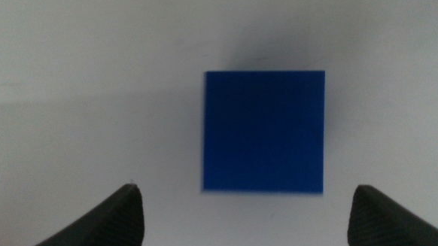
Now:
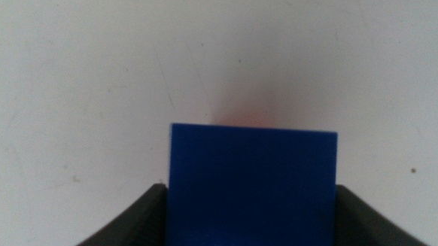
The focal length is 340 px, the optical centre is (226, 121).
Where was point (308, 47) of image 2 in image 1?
[39, 142]
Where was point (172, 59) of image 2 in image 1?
out of view
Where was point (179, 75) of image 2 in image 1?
out of view
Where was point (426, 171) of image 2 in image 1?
out of view
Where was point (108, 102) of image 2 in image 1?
out of view
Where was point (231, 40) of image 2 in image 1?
out of view
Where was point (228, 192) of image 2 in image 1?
moved
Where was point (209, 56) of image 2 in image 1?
out of view
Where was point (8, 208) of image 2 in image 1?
out of view
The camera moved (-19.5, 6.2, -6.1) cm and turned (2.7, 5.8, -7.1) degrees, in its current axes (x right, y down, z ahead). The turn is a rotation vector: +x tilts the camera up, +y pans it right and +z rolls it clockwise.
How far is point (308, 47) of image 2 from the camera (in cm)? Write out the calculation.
In image 1: (39, 142)
Lens distortion: small
Without the rotation = (39, 142) rotated by (-2.7, -5.8, 7.1) degrees = (-11, 133)
Disparity in x = -11 - 308 = -319 px
Pixels from centre = -11 - 226 = -237 px
Depth = (focal length * move right - pixels from centre * move ahead) / disparity = (340 * (-19.5) - (-237) * (-6.1)) / (-319) = (-6630 - 1445.7) / (-319) = -8075.7 / (-319) = 25.3 cm
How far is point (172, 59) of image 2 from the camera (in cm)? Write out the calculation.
In image 1: out of view, so can't triangulate
Estimated depth: about 24.9 cm
